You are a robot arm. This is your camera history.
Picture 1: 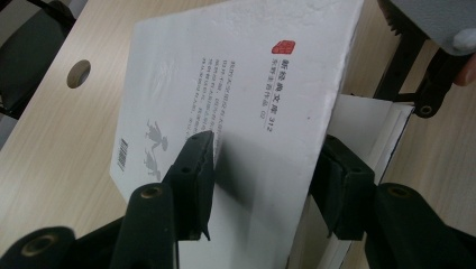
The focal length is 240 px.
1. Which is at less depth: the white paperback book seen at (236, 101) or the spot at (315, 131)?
Weighing the white paperback book seen at (236, 101) against the spot at (315, 131) for camera distance, the nearer is the spot at (315, 131).
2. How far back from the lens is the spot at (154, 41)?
Measured from the camera, the spot at (154, 41) is 19.6 centimeters away.
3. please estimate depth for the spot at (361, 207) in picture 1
The spot at (361, 207) in picture 1 is at a depth of 7.3 centimeters.
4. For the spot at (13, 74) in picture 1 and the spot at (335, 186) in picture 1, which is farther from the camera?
Out of the spot at (13, 74) in picture 1 and the spot at (335, 186) in picture 1, the one further from the camera is the spot at (13, 74) in picture 1.
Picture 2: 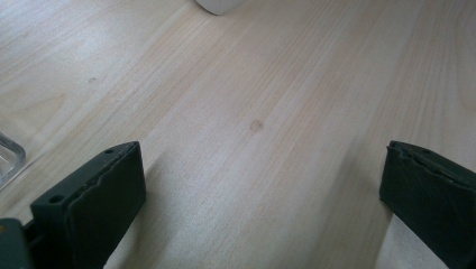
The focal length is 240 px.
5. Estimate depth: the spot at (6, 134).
From where the picture was taken, the spot at (6, 134) is about 10.7 centimeters away.
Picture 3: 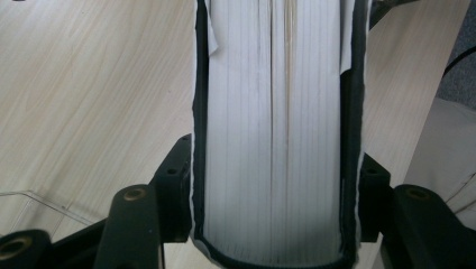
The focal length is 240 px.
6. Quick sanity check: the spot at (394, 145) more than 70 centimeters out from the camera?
No.
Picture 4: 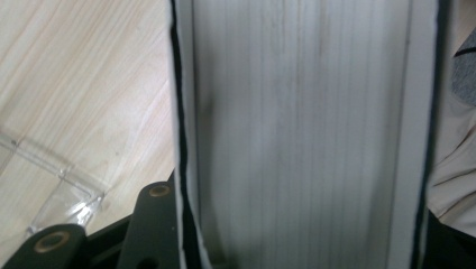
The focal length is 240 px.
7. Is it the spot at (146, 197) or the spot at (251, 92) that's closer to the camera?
In the comparison between the spot at (146, 197) and the spot at (251, 92), the closer to the camera is the spot at (251, 92).
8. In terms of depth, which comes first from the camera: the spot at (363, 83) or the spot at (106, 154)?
Measured from the camera, the closer of the spot at (363, 83) and the spot at (106, 154) is the spot at (363, 83).
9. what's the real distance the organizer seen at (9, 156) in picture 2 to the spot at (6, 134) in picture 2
In the real scene, the organizer seen at (9, 156) in picture 2 and the spot at (6, 134) in picture 2 are separated by 1.2 centimeters, point to point.
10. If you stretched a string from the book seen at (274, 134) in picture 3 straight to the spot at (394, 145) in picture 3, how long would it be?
The Euclidean distance from the book seen at (274, 134) in picture 3 to the spot at (394, 145) in picture 3 measures 26.1 centimeters.
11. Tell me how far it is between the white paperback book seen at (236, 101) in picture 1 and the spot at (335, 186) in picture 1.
A straight line from the white paperback book seen at (236, 101) in picture 1 to the spot at (335, 186) in picture 1 would be 5.5 centimeters long.
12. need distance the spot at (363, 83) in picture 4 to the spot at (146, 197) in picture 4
distance from the spot at (363, 83) in picture 4 to the spot at (146, 197) in picture 4 is roughly 6.8 centimeters
